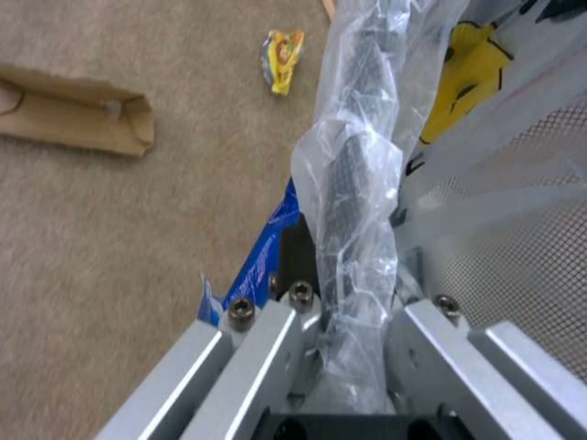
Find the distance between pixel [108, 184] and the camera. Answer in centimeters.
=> It's 40.0 centimeters away.
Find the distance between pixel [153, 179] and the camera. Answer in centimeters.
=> It's 41.6 centimeters away.
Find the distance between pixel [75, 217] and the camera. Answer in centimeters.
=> It's 38.0 centimeters away.
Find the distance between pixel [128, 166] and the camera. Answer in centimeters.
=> It's 41.2 centimeters away.
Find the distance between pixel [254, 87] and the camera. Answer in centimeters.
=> It's 49.0 centimeters away.
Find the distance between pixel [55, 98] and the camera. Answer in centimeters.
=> It's 40.3 centimeters away.
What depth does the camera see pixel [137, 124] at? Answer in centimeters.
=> Roughly 41.8 centimeters.
